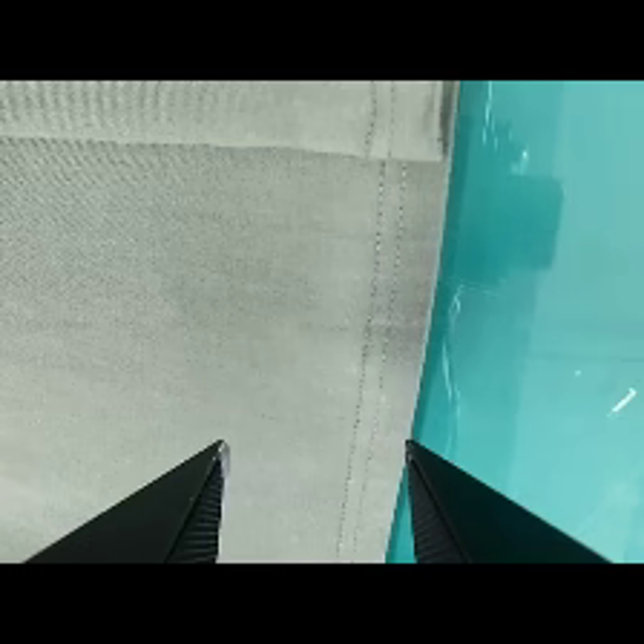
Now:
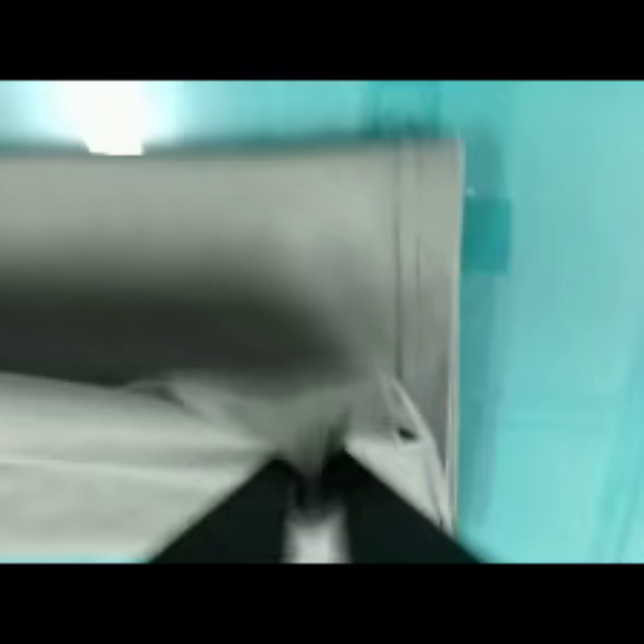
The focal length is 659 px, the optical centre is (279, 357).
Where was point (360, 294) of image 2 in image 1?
out of view
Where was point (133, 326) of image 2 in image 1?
out of view
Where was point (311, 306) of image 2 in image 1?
out of view
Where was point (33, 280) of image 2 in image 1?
out of view
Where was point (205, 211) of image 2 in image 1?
out of view
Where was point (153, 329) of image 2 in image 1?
out of view
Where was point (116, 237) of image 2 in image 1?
out of view
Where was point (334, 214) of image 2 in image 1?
out of view
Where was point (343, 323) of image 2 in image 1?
out of view
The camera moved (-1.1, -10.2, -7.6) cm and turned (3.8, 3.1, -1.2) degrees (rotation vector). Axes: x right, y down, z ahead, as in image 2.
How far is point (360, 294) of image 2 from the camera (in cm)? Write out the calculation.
Same point in image 1: out of view, so can't triangulate
Depth ~ 21.6 cm
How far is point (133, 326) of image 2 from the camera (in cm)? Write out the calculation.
Same point in image 1: out of view, so can't triangulate
Depth ~ 22.5 cm
